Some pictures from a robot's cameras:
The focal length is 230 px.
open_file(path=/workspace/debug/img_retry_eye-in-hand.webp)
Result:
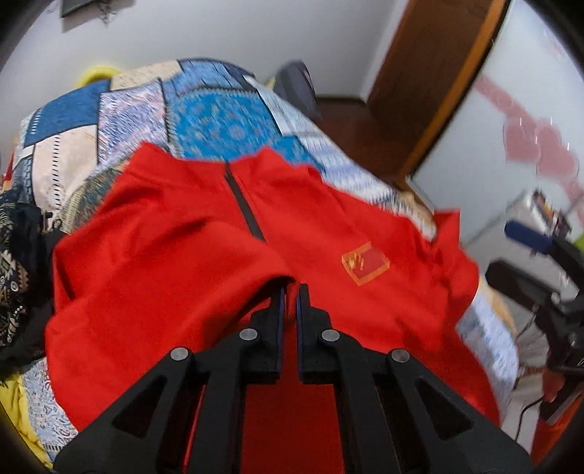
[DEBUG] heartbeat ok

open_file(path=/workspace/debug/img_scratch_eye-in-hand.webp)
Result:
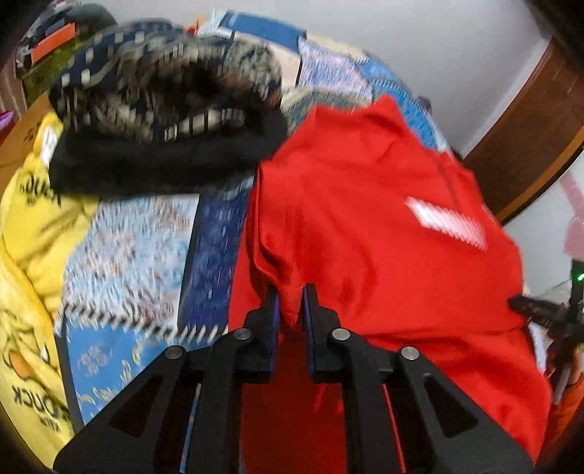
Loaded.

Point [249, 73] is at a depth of 158 mm.
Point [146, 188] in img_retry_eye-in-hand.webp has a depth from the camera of 210 mm.
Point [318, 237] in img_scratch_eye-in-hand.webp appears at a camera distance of 139 mm.
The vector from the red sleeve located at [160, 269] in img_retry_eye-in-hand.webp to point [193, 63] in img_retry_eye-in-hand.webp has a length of 590 mm.
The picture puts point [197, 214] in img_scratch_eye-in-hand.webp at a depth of 207 mm.
